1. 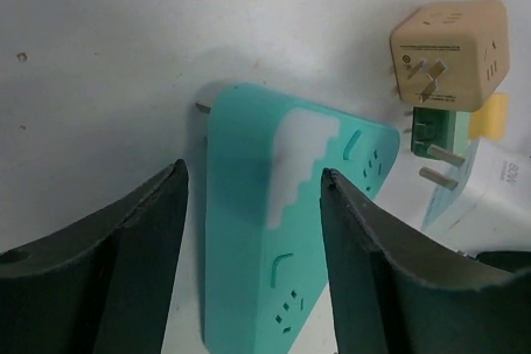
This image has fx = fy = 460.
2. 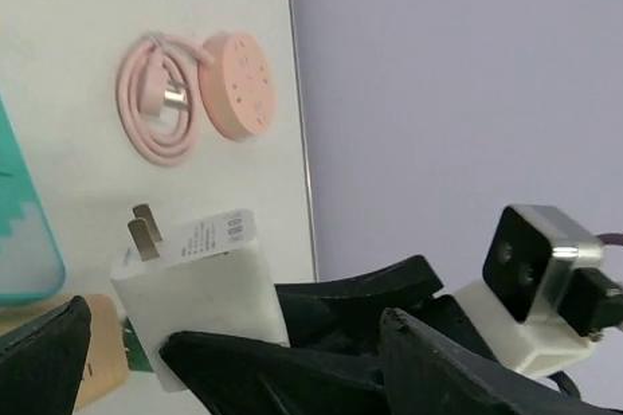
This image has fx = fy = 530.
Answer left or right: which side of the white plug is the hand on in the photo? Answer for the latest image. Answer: Right.
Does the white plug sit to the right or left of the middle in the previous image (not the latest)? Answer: Right.
